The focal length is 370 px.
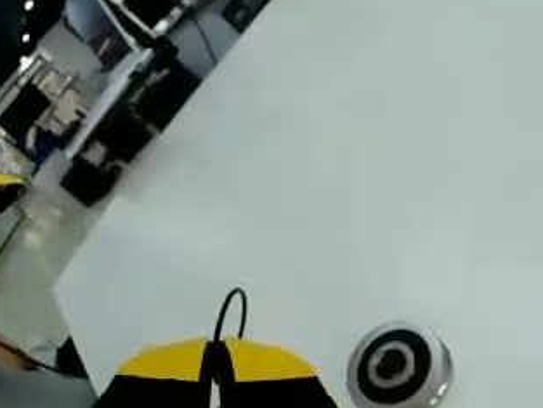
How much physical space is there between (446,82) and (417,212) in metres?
0.108

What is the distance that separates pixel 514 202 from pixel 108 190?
356.0 centimetres

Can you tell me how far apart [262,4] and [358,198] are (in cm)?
209.3

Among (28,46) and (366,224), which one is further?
(28,46)

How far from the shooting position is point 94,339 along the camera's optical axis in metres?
0.326

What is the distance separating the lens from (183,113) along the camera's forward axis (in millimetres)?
627

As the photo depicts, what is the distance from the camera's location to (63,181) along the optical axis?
3048mm

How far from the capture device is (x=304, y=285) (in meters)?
0.214

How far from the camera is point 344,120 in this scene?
0.290m

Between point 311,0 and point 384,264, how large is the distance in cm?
53.4

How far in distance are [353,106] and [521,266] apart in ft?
0.653

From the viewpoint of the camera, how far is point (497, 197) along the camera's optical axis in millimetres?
162

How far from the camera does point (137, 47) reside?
61.0cm

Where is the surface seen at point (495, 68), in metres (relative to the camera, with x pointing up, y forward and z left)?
(0.085, 0.205, -0.157)

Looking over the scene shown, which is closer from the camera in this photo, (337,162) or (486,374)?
(486,374)

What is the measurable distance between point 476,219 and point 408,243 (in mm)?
39

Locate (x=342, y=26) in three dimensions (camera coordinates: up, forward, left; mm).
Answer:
(213, 409, -94)

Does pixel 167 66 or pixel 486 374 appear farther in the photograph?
pixel 167 66

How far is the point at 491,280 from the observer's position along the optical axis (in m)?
0.141

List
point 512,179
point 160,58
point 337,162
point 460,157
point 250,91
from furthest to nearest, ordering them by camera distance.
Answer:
1. point 160,58
2. point 250,91
3. point 337,162
4. point 460,157
5. point 512,179

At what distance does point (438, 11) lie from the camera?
0.289 metres

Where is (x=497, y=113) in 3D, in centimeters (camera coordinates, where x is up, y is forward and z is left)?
(4.9, 18.8, -13.9)

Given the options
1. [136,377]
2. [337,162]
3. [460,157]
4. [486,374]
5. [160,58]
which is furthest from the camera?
[160,58]
